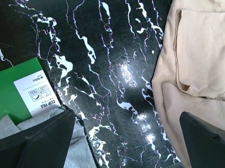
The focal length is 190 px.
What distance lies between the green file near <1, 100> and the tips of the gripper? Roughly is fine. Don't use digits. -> twenty-seven centimetres
